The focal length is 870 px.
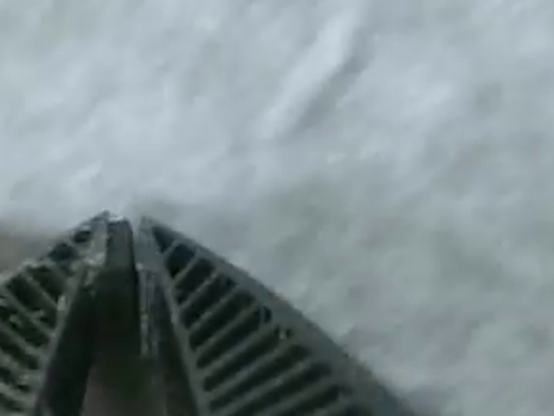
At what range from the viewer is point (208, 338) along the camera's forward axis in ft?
0.357

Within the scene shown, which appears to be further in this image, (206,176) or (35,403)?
(206,176)

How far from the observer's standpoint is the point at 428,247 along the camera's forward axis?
0.405 ft

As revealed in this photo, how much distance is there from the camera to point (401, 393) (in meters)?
0.128

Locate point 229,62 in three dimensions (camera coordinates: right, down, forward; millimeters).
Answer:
(-6, -20, 118)

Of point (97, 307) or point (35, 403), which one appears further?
point (97, 307)

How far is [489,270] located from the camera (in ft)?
0.408

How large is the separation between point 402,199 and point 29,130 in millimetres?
52

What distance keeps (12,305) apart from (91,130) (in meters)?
0.027

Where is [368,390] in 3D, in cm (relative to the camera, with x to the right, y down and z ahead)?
(1.0, 2.0, 9.9)

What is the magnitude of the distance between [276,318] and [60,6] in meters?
0.051

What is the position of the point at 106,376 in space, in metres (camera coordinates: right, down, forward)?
(-0.024, 0.024, 0.123)

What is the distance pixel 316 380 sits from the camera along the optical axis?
0.335 feet

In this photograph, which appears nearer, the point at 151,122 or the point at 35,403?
the point at 35,403

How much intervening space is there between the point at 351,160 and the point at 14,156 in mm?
47

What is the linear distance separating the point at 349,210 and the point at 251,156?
0.015m

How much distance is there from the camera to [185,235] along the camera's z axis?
122 millimetres

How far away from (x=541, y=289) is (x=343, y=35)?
0.044 metres

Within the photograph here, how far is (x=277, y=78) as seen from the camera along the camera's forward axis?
118mm

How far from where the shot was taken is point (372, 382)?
0.328ft

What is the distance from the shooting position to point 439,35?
0.118m
